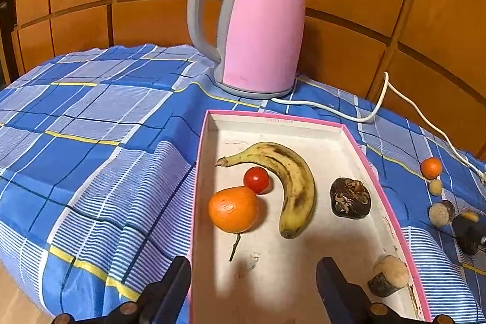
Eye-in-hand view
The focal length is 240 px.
To tow the dark wrinkled fruit at pixel [349, 194] toward the nearer side edge of the picture, do you pull it left?
Answer:
No
If a scanner moves across this frame left to right, which of the small red tomato at pixel [255, 178] or the dark wrinkled fruit at pixel [349, 194] gets scanned earlier?
Answer:
The small red tomato
